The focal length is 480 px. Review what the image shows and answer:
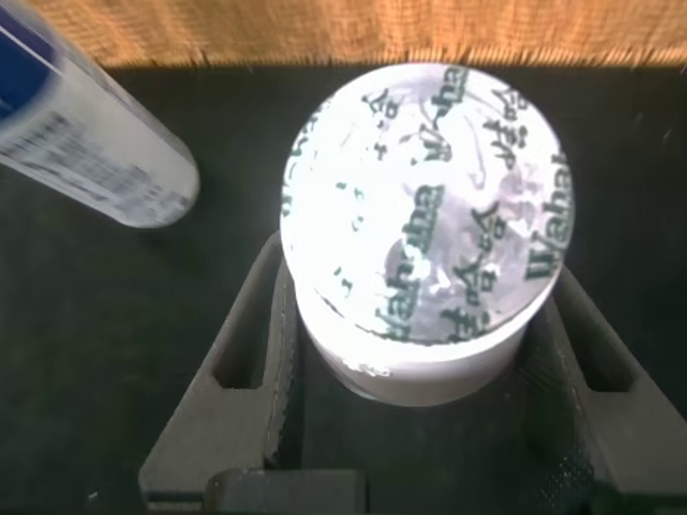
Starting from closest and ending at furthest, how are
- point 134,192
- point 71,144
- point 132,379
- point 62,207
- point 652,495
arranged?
1. point 652,495
2. point 71,144
3. point 134,192
4. point 132,379
5. point 62,207

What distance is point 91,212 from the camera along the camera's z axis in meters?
0.26

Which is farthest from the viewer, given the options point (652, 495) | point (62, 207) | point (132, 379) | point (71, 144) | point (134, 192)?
point (62, 207)

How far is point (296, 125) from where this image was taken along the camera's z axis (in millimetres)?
249

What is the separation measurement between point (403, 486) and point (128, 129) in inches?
7.23

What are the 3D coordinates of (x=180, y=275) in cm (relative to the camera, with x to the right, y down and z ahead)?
(-8.0, 0.9, 23.9)

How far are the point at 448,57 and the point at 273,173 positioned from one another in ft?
0.35

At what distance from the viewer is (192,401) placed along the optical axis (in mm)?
78

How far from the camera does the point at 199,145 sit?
0.25m

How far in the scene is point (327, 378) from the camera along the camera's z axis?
216 mm

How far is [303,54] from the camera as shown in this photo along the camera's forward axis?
0.816 feet

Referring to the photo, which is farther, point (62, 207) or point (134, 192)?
point (62, 207)

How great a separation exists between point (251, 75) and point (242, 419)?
0.734 ft

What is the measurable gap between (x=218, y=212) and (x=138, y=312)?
63 millimetres

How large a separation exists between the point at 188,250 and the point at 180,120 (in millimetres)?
73

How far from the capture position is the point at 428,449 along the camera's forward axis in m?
0.20

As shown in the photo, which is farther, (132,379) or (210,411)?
(132,379)

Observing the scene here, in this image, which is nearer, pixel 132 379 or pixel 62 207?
pixel 132 379

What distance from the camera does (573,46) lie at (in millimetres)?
222

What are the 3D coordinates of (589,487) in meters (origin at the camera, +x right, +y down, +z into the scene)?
(0.036, 0.034, 0.068)

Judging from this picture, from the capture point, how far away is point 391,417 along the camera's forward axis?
0.21 m

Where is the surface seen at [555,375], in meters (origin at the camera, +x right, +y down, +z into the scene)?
(0.037, 0.021, 0.081)

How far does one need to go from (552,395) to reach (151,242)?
21.4 centimetres
